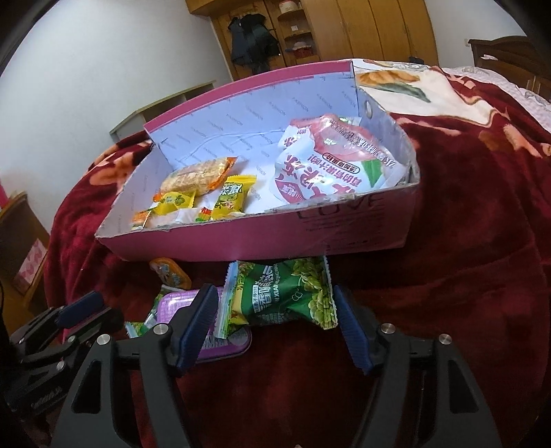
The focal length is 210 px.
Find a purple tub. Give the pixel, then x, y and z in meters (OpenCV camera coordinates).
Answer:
(172, 305), at (-0.065, 0.046, 0.116)

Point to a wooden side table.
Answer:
(21, 248)

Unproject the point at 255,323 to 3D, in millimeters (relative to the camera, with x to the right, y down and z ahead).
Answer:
(-12, 52, 112)

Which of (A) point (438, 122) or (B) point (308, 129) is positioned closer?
(B) point (308, 129)

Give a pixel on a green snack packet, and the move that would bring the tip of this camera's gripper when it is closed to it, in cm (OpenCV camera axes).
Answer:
(286,296), offset (0.4, -0.2, -2.1)

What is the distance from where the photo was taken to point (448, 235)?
106mm

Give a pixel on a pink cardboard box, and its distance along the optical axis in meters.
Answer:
[344,227], 0.107 meters

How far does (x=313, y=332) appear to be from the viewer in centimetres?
10.9

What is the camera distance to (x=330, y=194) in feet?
0.394

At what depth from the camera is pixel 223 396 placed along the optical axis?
9.4 centimetres

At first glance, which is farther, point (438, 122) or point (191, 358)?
point (438, 122)

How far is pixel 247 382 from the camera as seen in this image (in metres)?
0.098

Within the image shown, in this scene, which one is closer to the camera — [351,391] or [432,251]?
[351,391]

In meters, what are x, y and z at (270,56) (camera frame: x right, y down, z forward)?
(-0.094, -2.617, 2.367)

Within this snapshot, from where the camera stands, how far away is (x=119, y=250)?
0.170 metres

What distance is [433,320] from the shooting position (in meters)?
0.080

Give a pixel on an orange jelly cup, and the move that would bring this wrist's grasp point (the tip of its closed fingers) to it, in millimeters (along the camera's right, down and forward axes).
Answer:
(170, 272), offset (-86, -3, 24)

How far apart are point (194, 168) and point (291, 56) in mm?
3219

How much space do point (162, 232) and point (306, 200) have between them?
0.096 metres

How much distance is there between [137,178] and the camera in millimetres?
227

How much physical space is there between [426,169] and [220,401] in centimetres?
22.2

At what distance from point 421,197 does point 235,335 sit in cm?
15.9
